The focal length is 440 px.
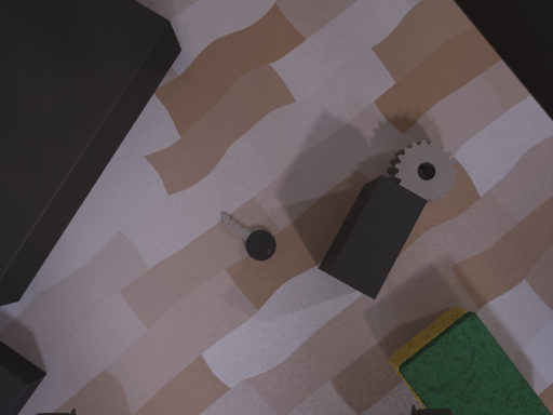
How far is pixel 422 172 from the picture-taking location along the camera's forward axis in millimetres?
307

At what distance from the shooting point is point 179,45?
0.982ft

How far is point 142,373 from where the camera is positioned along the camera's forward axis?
290 mm

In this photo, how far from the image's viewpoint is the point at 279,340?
11.61 inches

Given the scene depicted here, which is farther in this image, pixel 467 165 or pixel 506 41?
pixel 506 41

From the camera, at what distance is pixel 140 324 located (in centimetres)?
29.2

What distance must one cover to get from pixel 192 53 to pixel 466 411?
0.954 feet

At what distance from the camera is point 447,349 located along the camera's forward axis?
270 millimetres

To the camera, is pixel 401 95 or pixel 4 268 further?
pixel 401 95

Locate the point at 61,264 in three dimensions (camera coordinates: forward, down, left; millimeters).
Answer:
(293, 38, 143)

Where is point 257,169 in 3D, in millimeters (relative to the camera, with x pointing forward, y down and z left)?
(303, -26, 13)

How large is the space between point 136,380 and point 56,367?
5.3cm

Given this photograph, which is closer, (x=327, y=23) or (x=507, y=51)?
(x=327, y=23)

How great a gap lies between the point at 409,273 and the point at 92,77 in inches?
9.35

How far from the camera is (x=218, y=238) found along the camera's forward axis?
0.298 meters

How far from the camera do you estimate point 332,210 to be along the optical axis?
0.303 m

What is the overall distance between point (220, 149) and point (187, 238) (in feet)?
0.211
